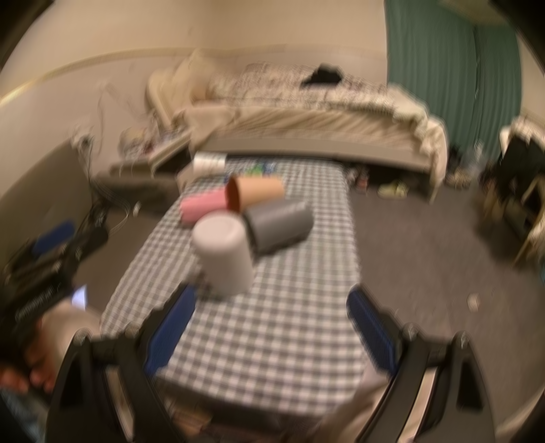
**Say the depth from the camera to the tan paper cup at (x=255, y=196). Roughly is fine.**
I'd estimate 0.34 m.

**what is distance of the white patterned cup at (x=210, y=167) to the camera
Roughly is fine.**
I'd say 0.50 m.

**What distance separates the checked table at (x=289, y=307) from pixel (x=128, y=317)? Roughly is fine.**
approx 0.25 m

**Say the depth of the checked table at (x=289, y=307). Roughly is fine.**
The checked table at (x=289, y=307) sits about 0.26 m away.

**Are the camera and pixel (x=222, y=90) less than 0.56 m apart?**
No

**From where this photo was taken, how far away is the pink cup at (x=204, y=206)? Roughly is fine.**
Around 0.37 m.

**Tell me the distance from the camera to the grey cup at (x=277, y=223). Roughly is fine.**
About 0.31 m from the camera.

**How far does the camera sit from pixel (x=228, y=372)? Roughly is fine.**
0.20 m from the camera.

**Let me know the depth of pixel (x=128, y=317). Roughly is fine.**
That's 0.25 m.

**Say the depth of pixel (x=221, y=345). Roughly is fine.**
Its depth is about 0.23 m.

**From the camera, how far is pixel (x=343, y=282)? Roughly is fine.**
Depth: 0.29 m.

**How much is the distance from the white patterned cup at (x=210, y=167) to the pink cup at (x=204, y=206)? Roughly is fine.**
Somewhere around 0.18 m.

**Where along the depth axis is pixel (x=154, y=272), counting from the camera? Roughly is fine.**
Roughly 0.31 m.

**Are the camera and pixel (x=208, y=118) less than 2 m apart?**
Yes

